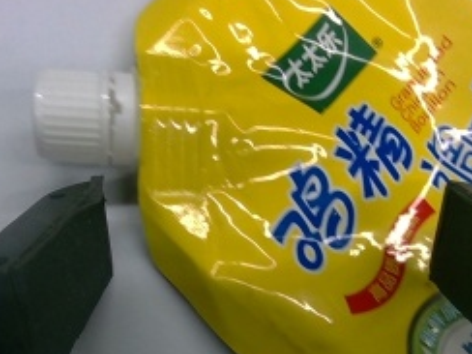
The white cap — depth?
0.093 m.
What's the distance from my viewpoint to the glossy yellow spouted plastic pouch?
0.111 m.
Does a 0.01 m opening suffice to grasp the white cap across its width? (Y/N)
N.
